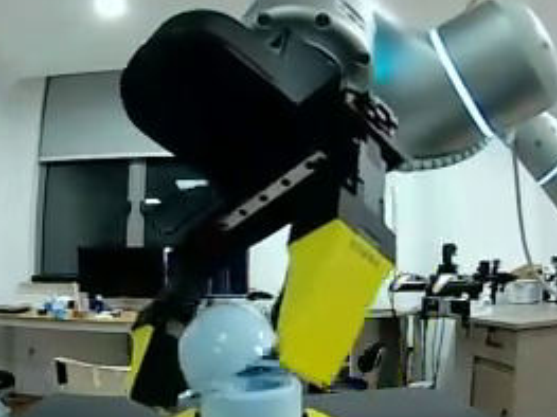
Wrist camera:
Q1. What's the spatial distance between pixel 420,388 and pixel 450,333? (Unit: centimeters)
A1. 193.9 cm

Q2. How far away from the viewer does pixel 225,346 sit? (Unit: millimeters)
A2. 97 mm

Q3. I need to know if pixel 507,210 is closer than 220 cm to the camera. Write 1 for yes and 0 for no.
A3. 0

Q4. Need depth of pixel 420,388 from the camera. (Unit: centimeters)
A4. 71.3 cm

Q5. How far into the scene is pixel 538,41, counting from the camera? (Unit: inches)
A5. 10.0 in

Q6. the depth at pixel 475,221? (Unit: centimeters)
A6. 309.2 cm

